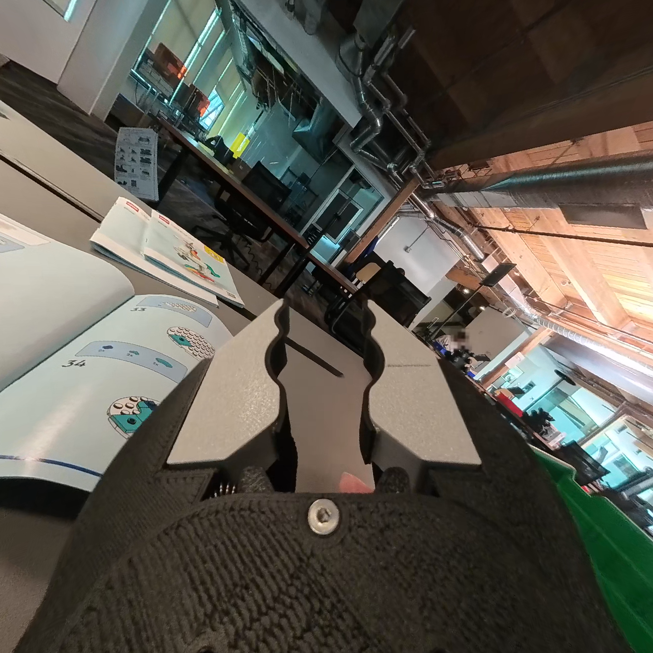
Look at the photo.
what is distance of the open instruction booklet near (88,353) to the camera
15 centimetres
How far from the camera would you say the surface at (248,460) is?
7 centimetres
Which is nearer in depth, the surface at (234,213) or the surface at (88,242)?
The surface at (88,242)
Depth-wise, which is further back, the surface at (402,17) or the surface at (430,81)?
The surface at (430,81)
